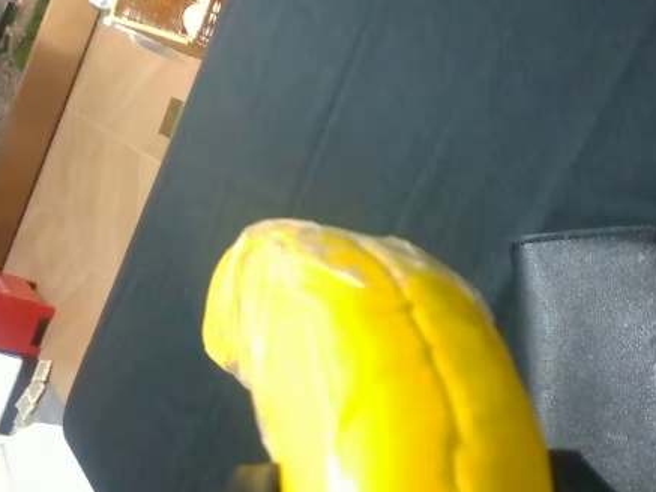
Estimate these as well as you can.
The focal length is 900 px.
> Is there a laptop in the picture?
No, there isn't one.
> Which of these is closer to the viewer: pixel (222, 167) or pixel (29, 69)? Tell me briefly.
Closer: pixel (222, 167)
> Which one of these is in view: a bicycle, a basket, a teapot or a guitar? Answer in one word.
Basket
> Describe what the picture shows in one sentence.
A bright yellow, rounded object is seen close up over a dark-covered surface, with a flat black leathery item to the right and part of a woven basket at the top.
> For pixel (323, 51) and pixel (101, 53), which is farther from the camera? Tell me briefly.
Pixel (101, 53) is more distant.
> Is the camera closer to the banana seen at (392, 429) than to pixel (108, 57)?
Yes.
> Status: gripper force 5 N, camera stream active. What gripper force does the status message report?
5 N
